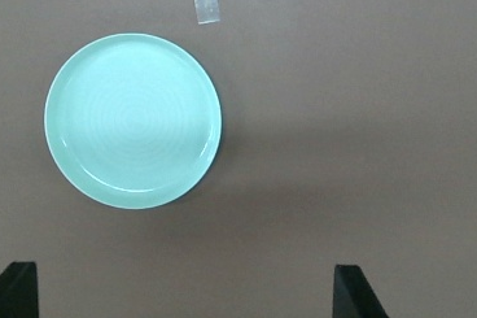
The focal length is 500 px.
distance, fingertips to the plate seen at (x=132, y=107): 38 cm
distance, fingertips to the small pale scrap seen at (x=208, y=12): 39 cm
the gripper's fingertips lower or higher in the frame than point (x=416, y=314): higher
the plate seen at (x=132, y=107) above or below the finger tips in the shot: above
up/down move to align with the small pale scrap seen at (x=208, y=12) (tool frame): 11 cm up
